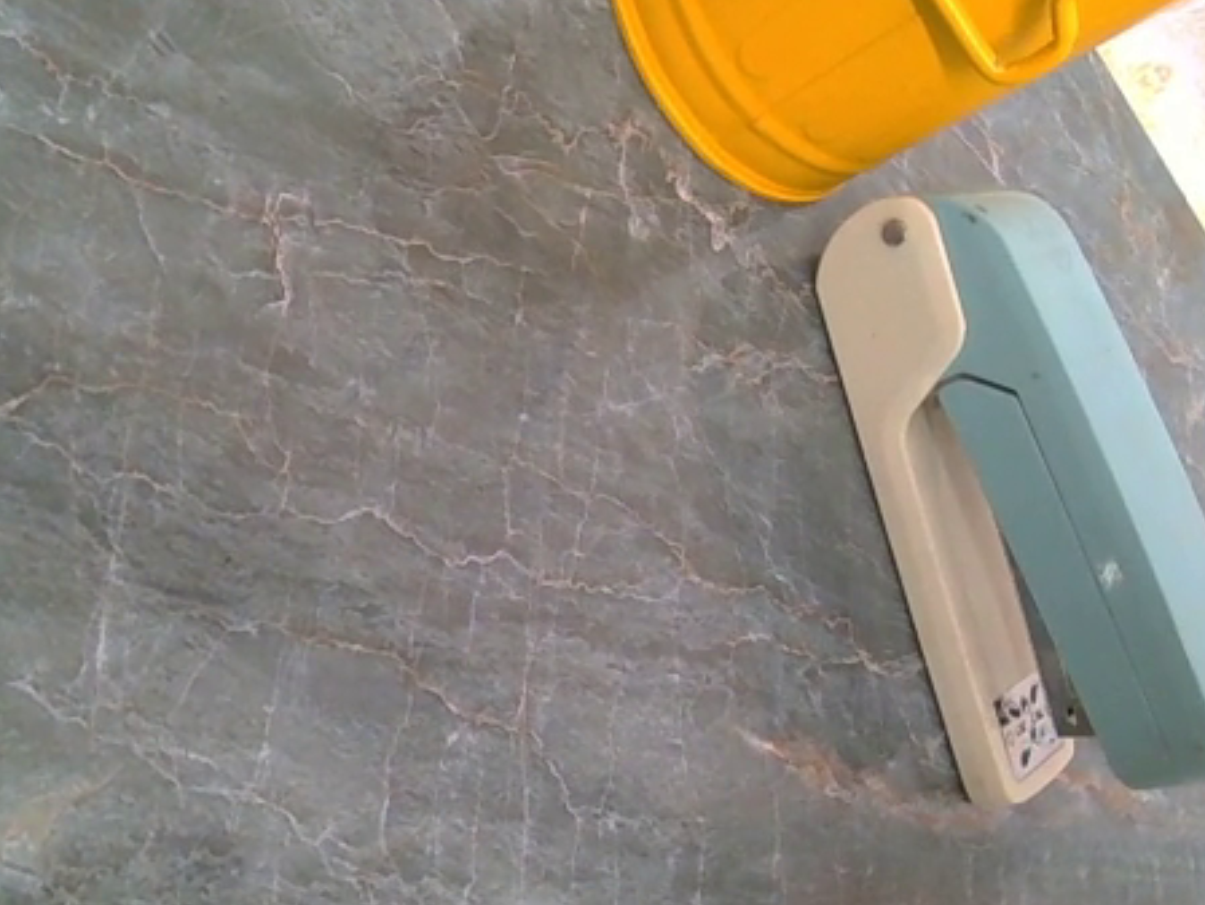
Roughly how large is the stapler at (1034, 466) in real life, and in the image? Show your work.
Physical span: about 13.9 cm
Edge pixels: (951, 196), (1133, 786)
Span in pixels = sqrt((1133 - 951)^2 + (786 - 196)^2) = 617 px
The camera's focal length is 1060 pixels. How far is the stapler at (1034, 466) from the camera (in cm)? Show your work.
Depth = focal length * physical span / span in pixels = 1060 * 13.9 / 617 = 23.9 cm
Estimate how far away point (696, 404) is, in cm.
23.2
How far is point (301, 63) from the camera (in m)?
0.184
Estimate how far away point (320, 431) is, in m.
0.177
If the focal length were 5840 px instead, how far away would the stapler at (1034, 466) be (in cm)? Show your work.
Depth = focal length * physical span / span in pixels = 5840 * 13.9 / 617 = 131.6 cm
